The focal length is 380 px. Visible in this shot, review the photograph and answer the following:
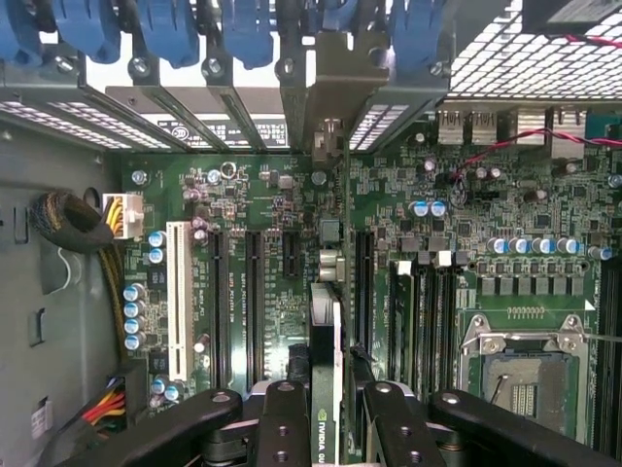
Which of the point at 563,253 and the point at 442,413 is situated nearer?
the point at 442,413

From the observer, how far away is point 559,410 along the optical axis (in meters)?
0.22

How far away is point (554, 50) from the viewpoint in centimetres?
12.4

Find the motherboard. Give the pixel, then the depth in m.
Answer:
[255,199], 0.215 m

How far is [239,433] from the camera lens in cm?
9.1

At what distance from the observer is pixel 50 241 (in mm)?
165

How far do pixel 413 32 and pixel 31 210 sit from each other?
6.10 inches

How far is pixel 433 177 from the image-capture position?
0.21 metres

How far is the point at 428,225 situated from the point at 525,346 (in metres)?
0.09

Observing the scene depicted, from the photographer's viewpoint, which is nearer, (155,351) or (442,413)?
(442,413)

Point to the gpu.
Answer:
[328, 326]

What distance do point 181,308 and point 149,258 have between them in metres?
0.04

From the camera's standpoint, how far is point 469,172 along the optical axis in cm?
21.2

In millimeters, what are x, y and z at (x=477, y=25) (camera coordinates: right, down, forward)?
(46, -58, 104)

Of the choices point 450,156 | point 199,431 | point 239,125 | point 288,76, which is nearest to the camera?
point 199,431

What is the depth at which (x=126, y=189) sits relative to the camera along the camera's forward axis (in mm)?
213

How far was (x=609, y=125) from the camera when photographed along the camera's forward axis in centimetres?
21.1

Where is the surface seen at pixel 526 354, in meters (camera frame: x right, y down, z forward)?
(0.126, 0.068, 0.220)

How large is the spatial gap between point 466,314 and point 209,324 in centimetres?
14.7
